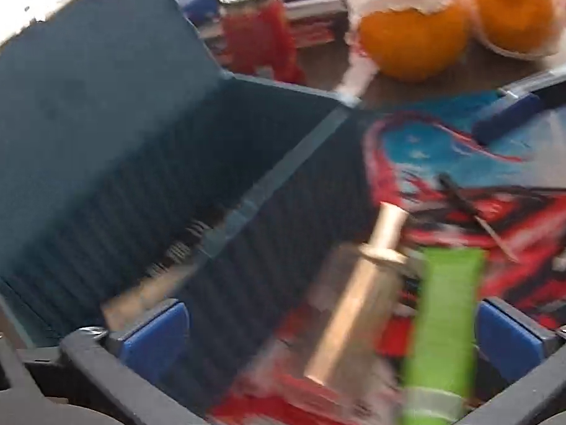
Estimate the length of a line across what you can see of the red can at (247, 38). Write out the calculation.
True size ≈ 6.4 cm
Endpoints: (224, 45), (290, 27)
Size in the image = √((290 − 224)² + (45 − 27)²) = 68 px
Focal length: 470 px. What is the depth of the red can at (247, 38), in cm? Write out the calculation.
Depth = focal length × true size / size in the image = 470 × 6.4 / 68 = 44.2 cm
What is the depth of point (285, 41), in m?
0.428
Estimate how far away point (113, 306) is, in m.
0.286
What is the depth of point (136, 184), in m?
0.283
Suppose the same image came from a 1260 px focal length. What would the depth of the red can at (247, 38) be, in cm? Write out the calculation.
Depth = focal length × true size / size in the image = 1260 × 6.4 / 68 = 118.6 cm
